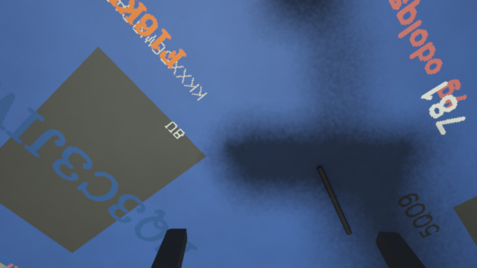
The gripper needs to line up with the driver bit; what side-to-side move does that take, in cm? Right by 4.6 cm.
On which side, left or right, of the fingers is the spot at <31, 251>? Left.
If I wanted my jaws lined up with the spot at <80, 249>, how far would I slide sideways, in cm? Left by 13.6 cm.
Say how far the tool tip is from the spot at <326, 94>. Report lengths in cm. 8.7 cm.
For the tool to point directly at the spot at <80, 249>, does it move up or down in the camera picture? Down.
